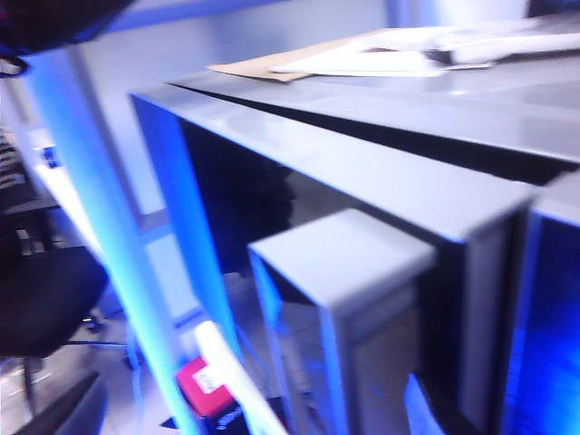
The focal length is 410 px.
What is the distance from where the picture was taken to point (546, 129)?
13.9 centimetres

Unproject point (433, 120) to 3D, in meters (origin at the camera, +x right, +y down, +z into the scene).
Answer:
(0.056, -0.039, 0.168)

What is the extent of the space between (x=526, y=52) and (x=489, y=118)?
0.355 ft

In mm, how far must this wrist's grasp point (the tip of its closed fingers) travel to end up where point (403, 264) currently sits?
43

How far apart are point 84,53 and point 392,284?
49.7cm

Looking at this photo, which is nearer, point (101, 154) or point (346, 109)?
point (346, 109)

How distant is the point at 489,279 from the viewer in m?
0.104

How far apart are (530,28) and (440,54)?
0.499 feet

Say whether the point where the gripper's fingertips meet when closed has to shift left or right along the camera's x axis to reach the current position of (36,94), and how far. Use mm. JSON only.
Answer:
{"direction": "left", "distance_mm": 277}

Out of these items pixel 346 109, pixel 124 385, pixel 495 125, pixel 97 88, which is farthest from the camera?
pixel 124 385

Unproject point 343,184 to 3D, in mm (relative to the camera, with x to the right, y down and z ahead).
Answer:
(15, -10, 129)

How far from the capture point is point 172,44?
0.525m

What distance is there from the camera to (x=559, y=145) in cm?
12.6

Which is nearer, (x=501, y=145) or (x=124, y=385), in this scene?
(x=501, y=145)

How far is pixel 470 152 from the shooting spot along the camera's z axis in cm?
14.4

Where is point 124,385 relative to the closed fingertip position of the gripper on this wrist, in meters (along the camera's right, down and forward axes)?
(-0.574, 0.542, 1.320)

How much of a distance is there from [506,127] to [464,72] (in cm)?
9.8

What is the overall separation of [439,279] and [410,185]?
0.098 feet

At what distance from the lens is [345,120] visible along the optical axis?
0.192 meters

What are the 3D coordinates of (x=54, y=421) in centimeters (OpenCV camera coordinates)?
(-4.6, 4.0, 7.9)

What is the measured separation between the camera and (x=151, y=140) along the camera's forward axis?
1.307 ft

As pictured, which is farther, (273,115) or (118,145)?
(118,145)

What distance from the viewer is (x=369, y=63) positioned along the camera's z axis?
293mm

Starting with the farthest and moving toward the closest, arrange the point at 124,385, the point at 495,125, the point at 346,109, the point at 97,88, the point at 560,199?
the point at 124,385 → the point at 97,88 → the point at 346,109 → the point at 495,125 → the point at 560,199

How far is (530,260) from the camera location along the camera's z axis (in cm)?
10.6

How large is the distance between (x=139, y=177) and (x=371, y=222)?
49.6 cm

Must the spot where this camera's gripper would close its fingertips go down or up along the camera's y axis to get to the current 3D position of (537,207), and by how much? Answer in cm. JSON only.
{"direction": "up", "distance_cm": 3.9}
